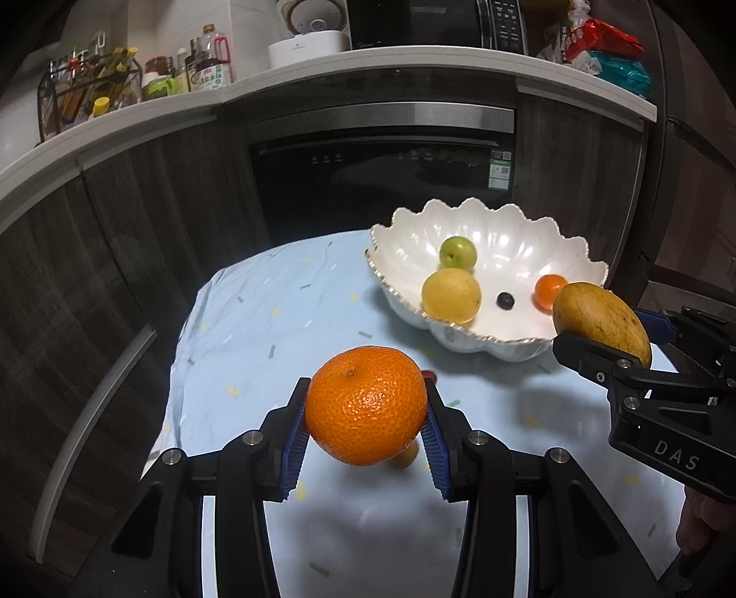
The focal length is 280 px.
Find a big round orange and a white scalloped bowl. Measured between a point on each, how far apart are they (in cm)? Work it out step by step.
Big round orange: pixel (366, 399), depth: about 8.7 cm
White scalloped bowl: pixel (517, 248), depth: about 35.5 cm
Offset across the image: about 24.9 cm
Depth offset = 35.5 - 8.7 = 26.8 cm
Total distance = sqrt(offset across the image^2 + depth offset^2) = sqrt(24.9^2 + 26.8^2) = 36.6 cm
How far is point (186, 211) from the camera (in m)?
0.475
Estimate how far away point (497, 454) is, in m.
0.066
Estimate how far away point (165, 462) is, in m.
0.058
